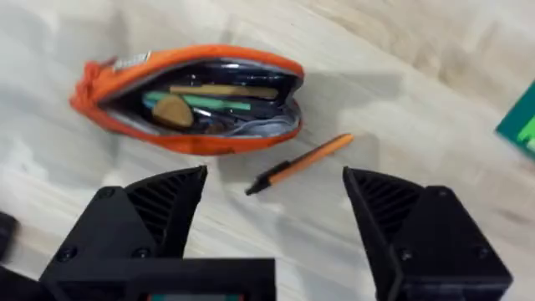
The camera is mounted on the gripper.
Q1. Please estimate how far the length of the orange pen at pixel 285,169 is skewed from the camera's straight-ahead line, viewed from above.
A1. 63 deg

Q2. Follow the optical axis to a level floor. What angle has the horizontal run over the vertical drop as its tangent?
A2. 12 deg

